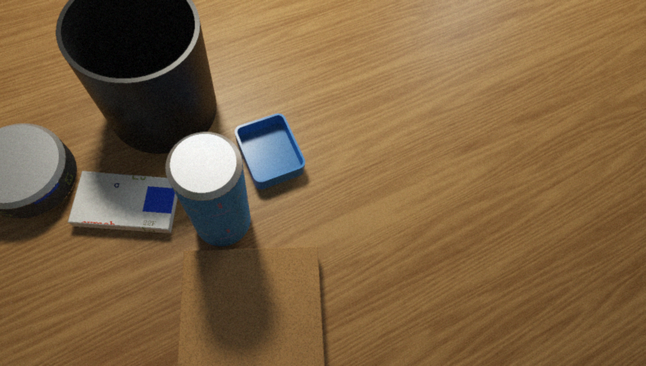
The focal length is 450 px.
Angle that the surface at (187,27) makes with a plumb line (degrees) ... 0
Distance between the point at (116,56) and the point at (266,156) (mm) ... 178
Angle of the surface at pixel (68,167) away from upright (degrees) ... 1
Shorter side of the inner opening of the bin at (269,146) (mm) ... 50
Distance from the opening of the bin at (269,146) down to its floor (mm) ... 17
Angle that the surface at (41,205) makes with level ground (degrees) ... 90
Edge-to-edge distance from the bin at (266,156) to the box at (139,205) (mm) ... 67
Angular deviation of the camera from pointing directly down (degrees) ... 23
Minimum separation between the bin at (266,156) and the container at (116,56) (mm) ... 31
